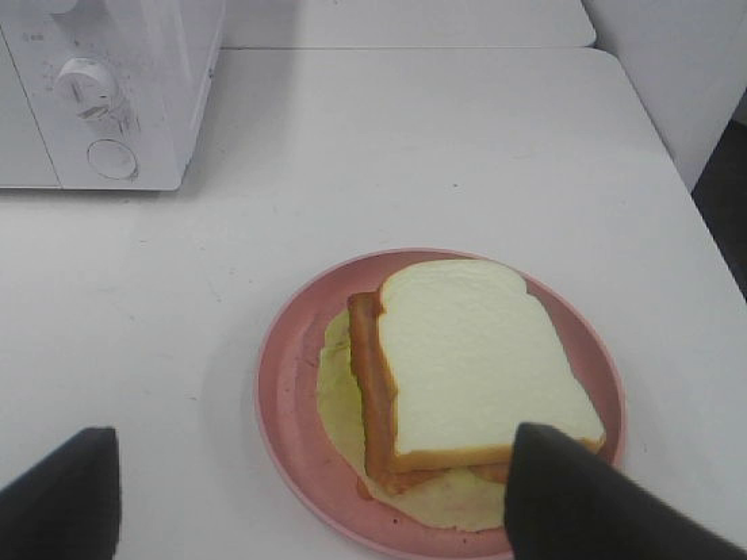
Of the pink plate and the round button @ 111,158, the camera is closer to the pink plate.
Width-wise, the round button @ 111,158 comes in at 1.4 in.
